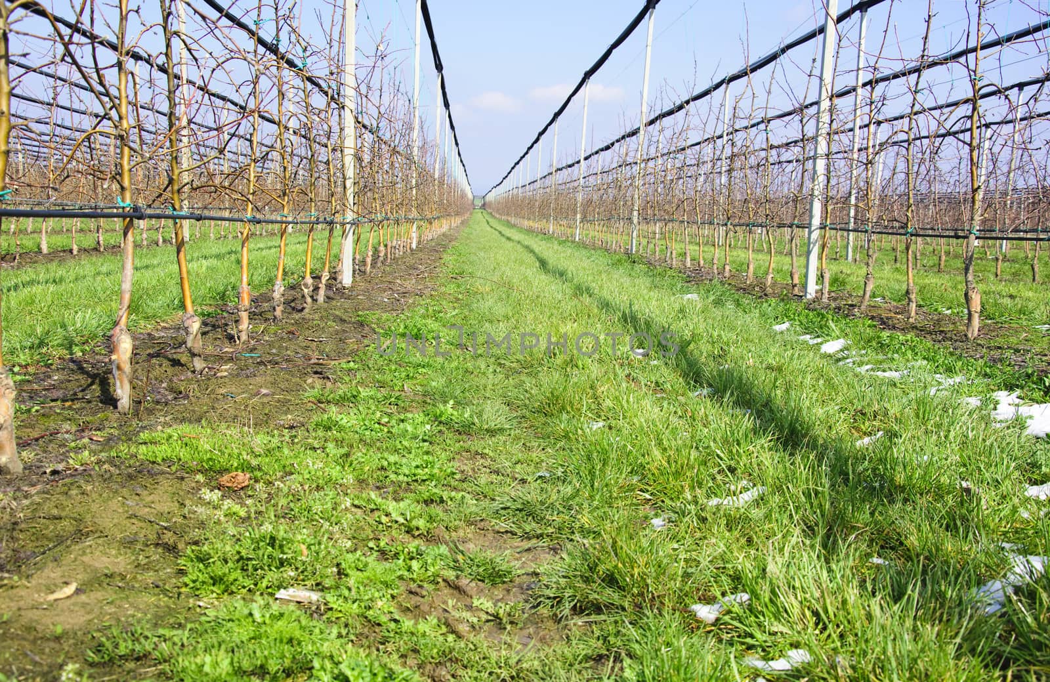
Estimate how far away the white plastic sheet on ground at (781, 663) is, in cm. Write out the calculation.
Opposite edges: (744, 664), (809, 653)
True size ≈ 17.6 cm
Size in the image = √((809 - 744)² + (664 - 653)²) = 66 px
Focal length ≈ 620 px
Depth = focal length · true size / size in the image = 620 · 17.6 / 66 = 165.3 cm
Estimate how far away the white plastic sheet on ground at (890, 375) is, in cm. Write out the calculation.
Opposite edges: (872, 373), (908, 372)
True size ≈ 26.9 cm
Size in the image = √((908 - 872)² + (373 - 372)²) = 36 px
Depth = focal length · true size / size in the image = 620 · 26.9 / 36 = 463.3 cm
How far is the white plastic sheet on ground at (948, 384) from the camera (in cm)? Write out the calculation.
Opposite edges: (929, 393), (965, 376)
True size ≈ 27.2 cm
Size in the image = √((965 - 929)² + (393 - 376)²) = 40 px
Depth = focal length · true size / size in the image = 620 · 27.2 / 40 = 421.6 cm
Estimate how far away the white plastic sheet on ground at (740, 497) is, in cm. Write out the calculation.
Opposite edges: (708, 505), (766, 488)
True size ≈ 24.5 cm
Size in the image = √((766 - 708)² + (505 - 488)²) = 60 px
Depth = focal length · true size / size in the image = 620 · 24.5 / 60 = 253.2 cm
